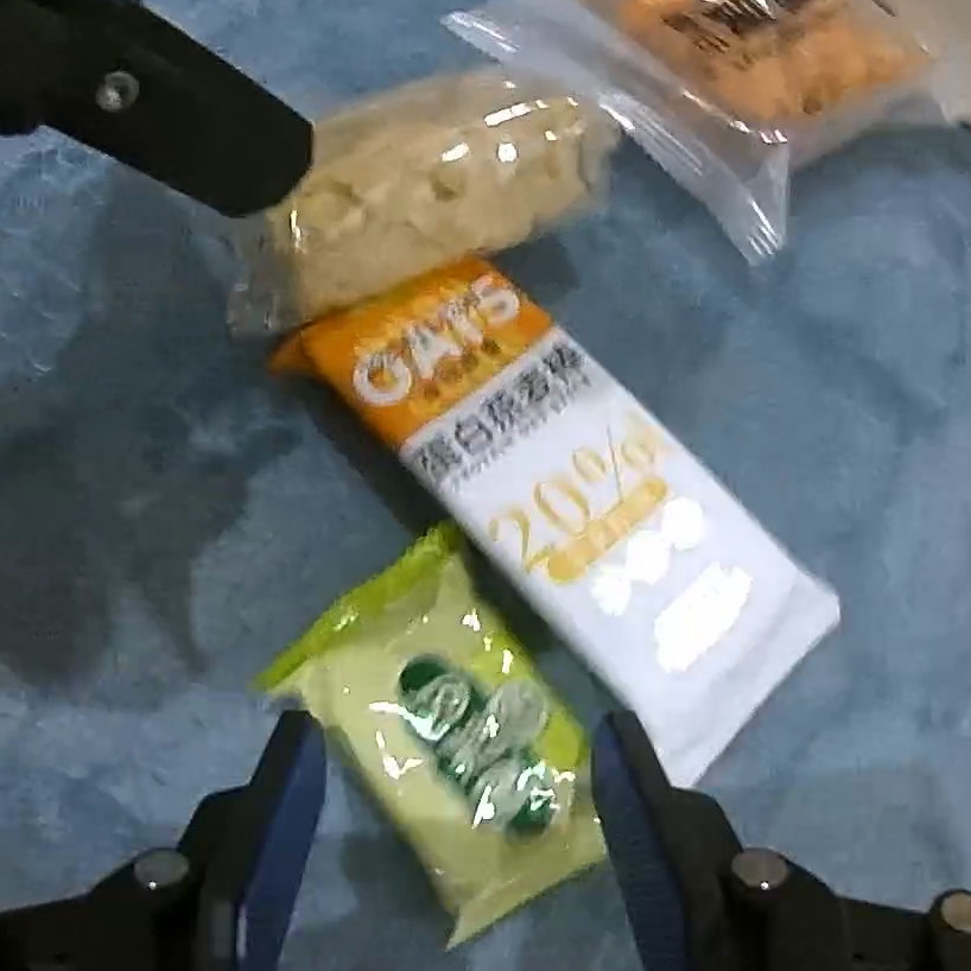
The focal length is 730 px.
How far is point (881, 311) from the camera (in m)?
0.156
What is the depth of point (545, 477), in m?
0.133
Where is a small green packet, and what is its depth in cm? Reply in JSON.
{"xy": [431, 699], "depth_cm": 12.9}
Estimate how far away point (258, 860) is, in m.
0.080
